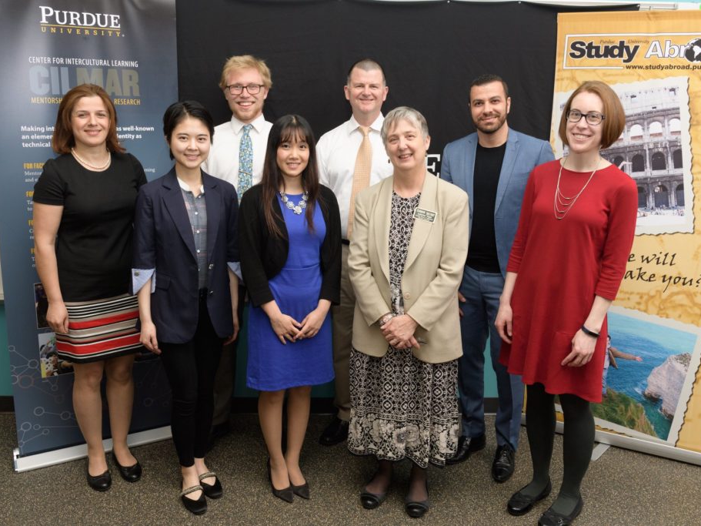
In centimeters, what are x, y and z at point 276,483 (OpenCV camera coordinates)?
(-34, 101, 267)

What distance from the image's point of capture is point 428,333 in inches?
94.8

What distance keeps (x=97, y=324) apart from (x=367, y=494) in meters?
1.41

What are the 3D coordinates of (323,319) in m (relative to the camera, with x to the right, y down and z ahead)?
(-0.12, 0.24, 2.51)

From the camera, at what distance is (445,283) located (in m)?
2.36

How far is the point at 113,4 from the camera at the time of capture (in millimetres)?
2844

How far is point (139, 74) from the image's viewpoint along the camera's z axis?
2.95 m

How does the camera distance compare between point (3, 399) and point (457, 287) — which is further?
point (3, 399)

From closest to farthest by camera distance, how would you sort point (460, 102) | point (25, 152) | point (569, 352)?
point (569, 352) → point (25, 152) → point (460, 102)

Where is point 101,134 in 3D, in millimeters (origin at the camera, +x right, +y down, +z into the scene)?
(-1056, -546, 2476)

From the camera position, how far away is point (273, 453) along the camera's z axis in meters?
2.65

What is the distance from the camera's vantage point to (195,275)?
241 centimetres

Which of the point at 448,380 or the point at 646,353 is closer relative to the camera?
the point at 448,380

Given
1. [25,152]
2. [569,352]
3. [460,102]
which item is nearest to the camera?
[569,352]

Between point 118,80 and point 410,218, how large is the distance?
1.66 m

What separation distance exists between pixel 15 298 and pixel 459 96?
100 inches

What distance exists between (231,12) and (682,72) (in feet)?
7.45

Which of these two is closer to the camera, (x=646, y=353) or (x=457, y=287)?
(x=457, y=287)

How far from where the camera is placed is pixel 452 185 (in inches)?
95.3

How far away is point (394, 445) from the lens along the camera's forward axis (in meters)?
2.50

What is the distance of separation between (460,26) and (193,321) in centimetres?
210

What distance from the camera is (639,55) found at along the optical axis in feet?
9.47

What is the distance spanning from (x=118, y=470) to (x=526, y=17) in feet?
10.4
